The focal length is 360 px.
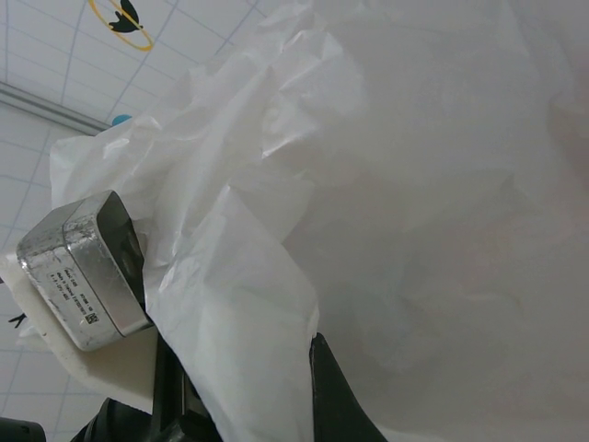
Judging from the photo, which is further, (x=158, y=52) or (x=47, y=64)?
(x=47, y=64)

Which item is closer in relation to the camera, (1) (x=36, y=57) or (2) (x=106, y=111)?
(1) (x=36, y=57)

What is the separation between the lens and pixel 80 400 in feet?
2.229

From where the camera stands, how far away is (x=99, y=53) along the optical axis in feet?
1.914

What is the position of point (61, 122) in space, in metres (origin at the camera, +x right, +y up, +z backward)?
(-0.488, 0.203, -0.733)

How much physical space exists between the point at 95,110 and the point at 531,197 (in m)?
0.793

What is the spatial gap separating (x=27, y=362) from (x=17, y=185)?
0.330 metres

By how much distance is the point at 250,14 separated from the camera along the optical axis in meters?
0.483

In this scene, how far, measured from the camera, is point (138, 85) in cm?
65.0

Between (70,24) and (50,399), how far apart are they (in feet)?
2.105

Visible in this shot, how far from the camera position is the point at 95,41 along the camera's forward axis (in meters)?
0.560

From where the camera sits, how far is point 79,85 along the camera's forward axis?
66.4 cm

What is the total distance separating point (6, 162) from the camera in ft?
2.236

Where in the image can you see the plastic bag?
[413, 184]

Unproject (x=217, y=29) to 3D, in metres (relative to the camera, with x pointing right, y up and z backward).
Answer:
(-0.116, 0.275, -0.514)

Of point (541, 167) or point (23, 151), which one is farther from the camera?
point (23, 151)

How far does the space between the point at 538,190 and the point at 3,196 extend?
834 mm

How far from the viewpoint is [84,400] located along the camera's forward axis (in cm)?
68.2
